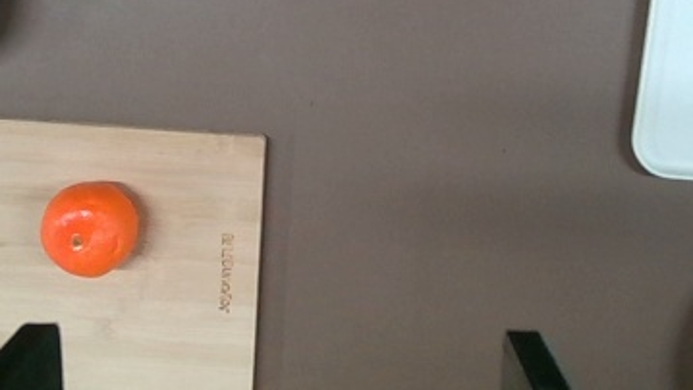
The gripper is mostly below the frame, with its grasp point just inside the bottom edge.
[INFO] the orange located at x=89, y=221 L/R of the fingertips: Left.
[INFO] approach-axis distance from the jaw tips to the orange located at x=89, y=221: 405 millimeters.
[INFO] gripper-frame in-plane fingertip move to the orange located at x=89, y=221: 175 millimeters left; 75 millimeters down.
